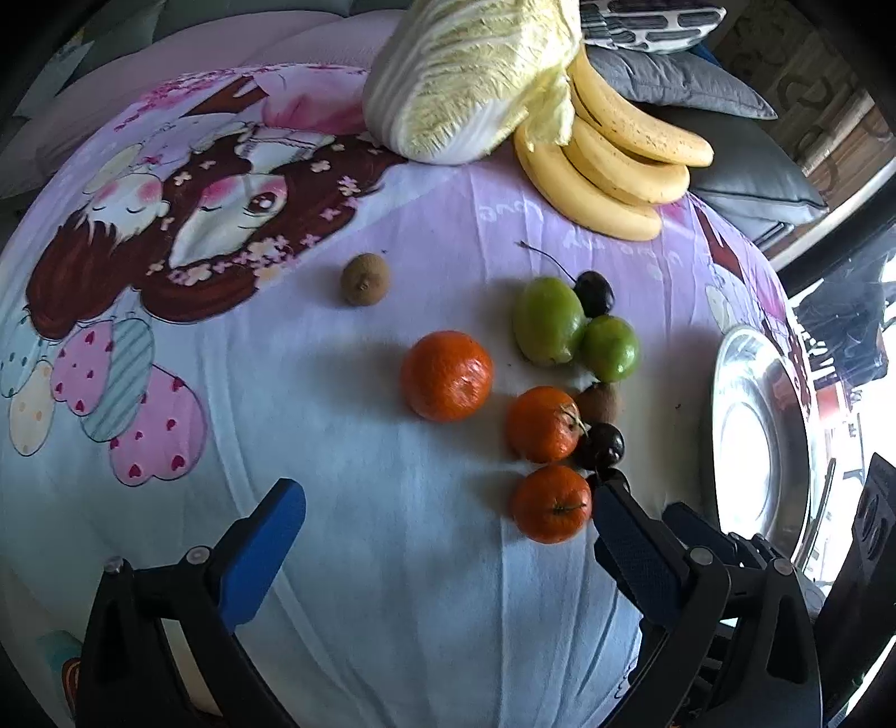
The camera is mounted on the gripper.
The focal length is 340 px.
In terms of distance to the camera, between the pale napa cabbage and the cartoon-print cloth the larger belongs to the pale napa cabbage.
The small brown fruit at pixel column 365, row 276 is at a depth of 16 cm.
